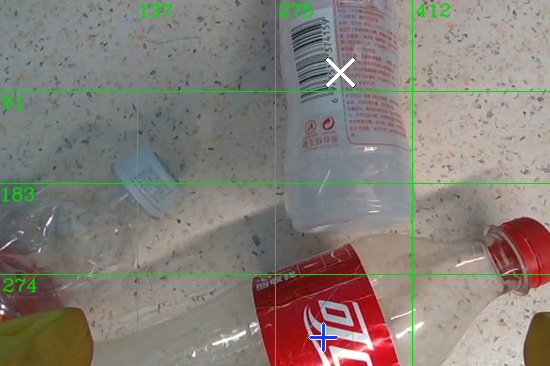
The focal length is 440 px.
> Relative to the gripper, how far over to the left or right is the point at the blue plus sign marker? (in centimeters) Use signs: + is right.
0.6
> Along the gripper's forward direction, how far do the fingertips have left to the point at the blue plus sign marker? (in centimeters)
4.8
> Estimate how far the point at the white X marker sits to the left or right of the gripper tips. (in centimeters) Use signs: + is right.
1.3
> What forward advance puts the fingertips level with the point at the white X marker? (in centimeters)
11.0
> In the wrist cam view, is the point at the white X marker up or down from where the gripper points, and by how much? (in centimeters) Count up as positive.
2.8
